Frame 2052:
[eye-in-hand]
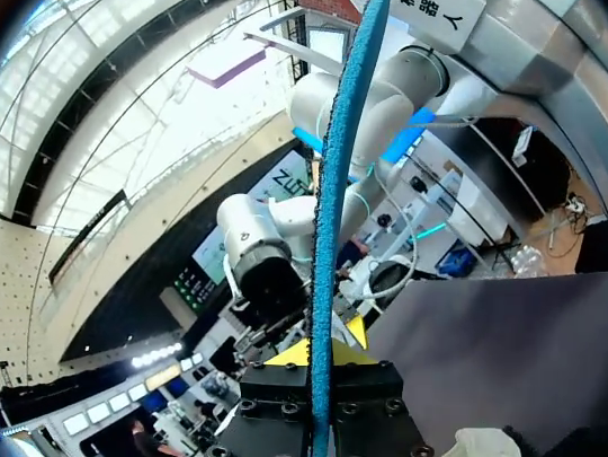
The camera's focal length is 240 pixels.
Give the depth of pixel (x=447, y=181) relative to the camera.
2.17m
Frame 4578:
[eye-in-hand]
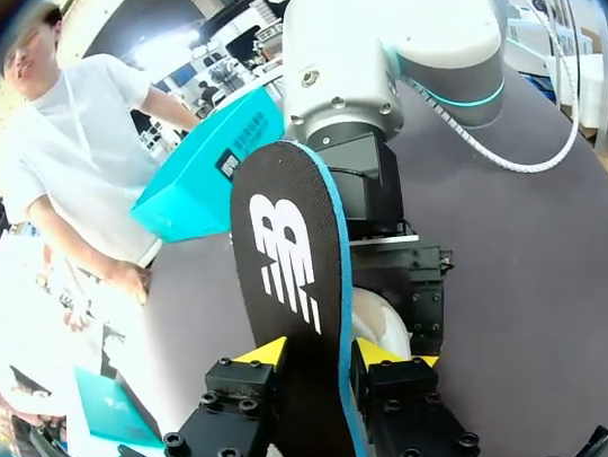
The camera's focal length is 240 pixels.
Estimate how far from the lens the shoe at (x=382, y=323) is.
0.12m
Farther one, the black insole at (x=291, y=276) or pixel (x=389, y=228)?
pixel (x=389, y=228)
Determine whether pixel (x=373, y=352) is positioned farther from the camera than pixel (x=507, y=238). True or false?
false
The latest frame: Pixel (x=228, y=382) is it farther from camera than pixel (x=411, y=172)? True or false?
false
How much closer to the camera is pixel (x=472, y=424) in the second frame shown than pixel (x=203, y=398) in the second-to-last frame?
4.26m
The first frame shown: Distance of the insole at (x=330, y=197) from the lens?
0.07m
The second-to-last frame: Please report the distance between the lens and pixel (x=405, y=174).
3.58m
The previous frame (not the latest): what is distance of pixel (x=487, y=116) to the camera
0.38m
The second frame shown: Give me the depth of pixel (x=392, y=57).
0.16m
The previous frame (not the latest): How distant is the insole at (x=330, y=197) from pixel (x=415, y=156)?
3.59m
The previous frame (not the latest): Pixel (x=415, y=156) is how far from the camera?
3.09m
